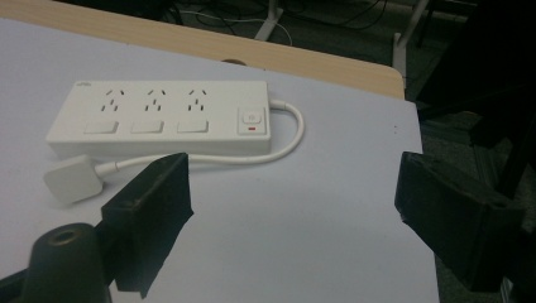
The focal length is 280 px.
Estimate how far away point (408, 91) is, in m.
1.302
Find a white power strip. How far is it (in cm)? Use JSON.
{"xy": [123, 118], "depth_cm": 27.4}
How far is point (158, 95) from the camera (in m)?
0.295
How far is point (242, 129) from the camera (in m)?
0.270
